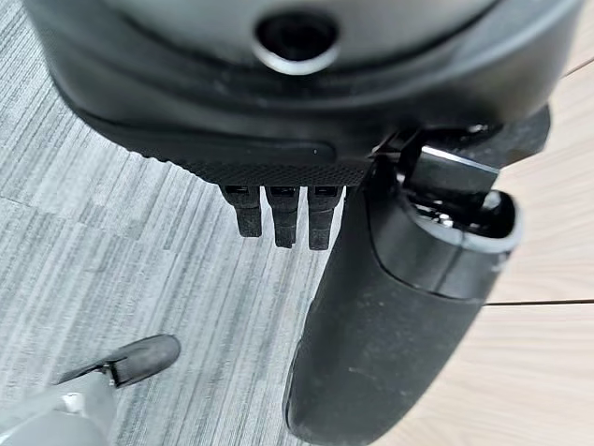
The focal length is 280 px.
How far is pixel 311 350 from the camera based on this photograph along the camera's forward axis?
2.77 inches

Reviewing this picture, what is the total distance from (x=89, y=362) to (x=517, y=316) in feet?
2.323

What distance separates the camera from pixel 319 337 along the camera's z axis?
0.067m

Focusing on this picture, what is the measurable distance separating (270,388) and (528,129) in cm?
67.2

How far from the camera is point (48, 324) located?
482 mm

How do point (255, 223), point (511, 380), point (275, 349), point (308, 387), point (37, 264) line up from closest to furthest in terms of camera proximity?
1. point (308, 387)
2. point (255, 223)
3. point (511, 380)
4. point (37, 264)
5. point (275, 349)

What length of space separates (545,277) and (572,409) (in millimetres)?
174

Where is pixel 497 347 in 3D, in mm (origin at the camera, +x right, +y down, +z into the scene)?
(323, 200, 438)

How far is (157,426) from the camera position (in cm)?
51.1

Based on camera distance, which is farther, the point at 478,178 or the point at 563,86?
the point at 563,86

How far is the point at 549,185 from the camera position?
45.1cm

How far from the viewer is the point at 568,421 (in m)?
0.331

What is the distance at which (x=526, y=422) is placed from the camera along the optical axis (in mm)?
370

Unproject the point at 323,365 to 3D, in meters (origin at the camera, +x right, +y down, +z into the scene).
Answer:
(0.006, 0.035, 0.068)

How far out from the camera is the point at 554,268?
0.402 m

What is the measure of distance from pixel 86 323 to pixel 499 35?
638 millimetres

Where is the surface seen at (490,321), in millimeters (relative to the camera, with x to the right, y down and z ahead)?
(325, 166, 458)

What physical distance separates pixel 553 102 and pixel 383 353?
0.657m

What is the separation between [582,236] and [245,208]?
493mm

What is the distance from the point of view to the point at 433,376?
0.064m

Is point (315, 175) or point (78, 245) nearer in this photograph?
point (315, 175)

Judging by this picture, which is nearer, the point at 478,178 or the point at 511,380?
the point at 478,178

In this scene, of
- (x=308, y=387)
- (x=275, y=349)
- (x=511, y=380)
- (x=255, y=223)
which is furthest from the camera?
(x=275, y=349)
